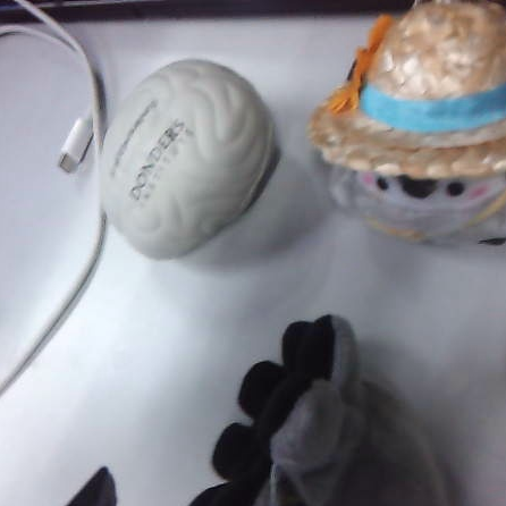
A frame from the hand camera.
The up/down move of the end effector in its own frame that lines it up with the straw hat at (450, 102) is 5 centimetres up.
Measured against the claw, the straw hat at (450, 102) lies right.
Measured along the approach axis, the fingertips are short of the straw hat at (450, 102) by 7 centimetres.
